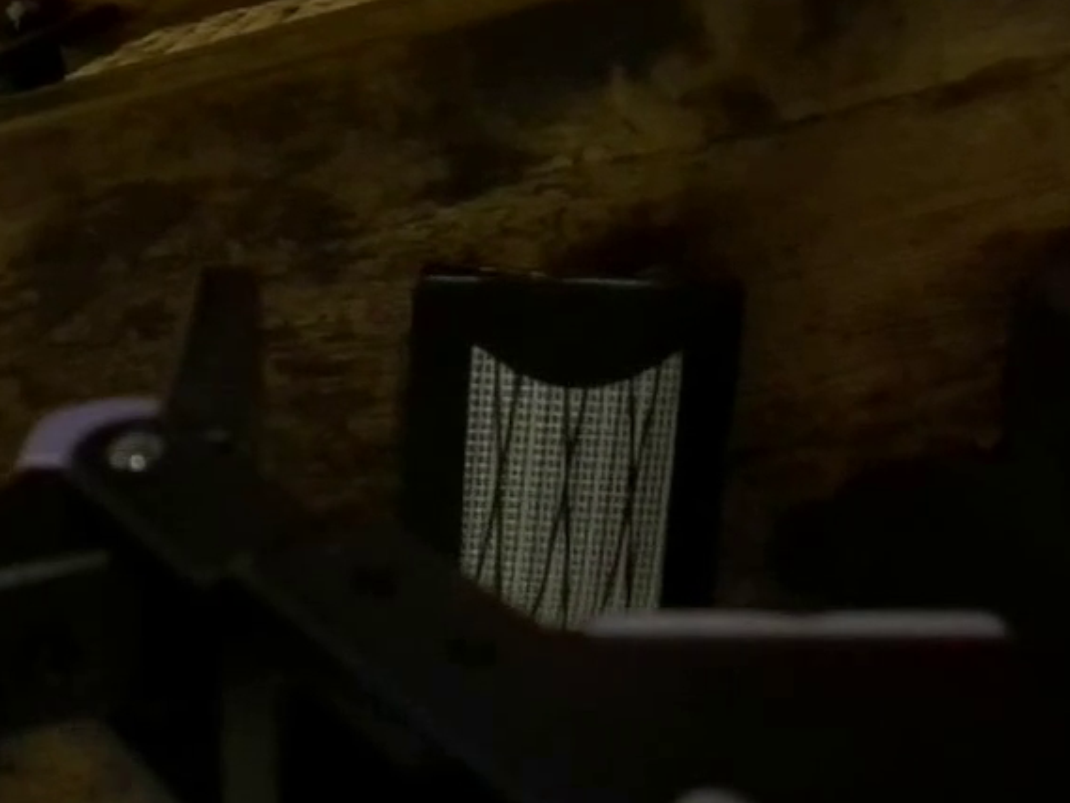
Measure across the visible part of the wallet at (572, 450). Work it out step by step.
Real span ≈ 9.1 cm
Endpoints: (402, 438), (722, 461)
Apparent span = √((722 - 402)² + (461 - 438)²) = 321 px
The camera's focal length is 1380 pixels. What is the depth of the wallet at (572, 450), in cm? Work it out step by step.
Depth = focal length · real span / apparent span = 1380 · 9.1 / 321 = 39.1 cm
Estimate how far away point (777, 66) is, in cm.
37.5
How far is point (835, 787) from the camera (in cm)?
8.2
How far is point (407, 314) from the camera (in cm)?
40.8
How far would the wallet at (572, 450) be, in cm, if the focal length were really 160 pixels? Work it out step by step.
Depth = focal length · real span / apparent span = 160 · 9.1 / 321 = 4.5 cm
